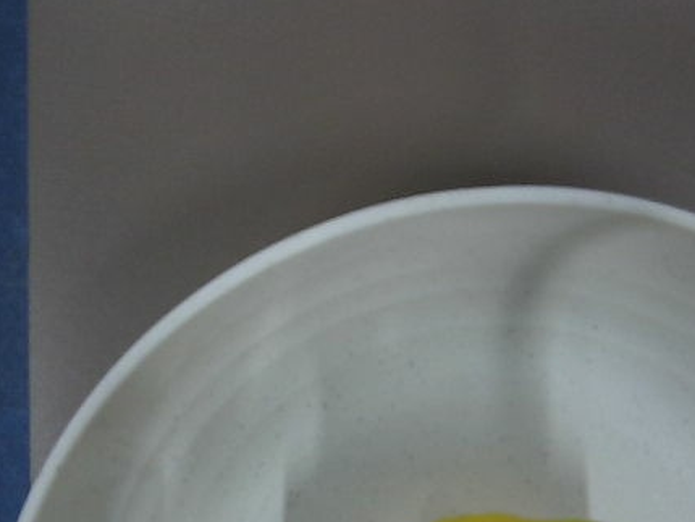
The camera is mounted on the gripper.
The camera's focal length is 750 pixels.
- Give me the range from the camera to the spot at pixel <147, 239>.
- 164 mm
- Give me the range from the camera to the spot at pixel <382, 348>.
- 157 mm
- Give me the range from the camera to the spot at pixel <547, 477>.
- 160 mm
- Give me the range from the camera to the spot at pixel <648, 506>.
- 159 mm
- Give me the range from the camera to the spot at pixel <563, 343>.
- 156 mm
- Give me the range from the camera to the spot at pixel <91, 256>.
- 164 mm
